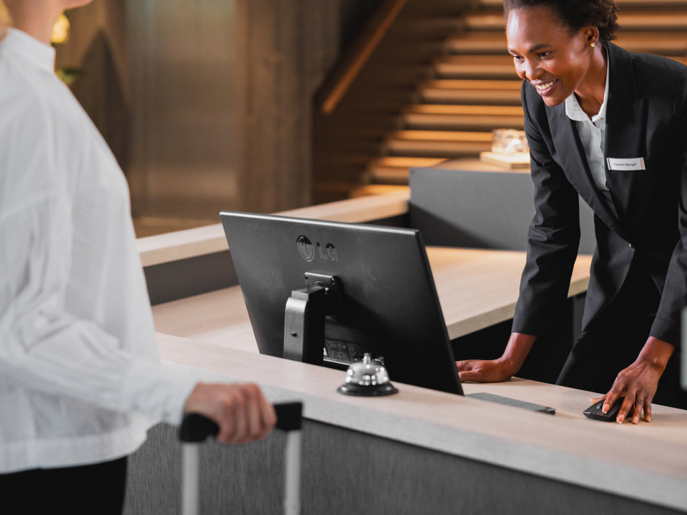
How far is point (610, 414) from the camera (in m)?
1.97
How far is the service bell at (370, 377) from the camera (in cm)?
159.2
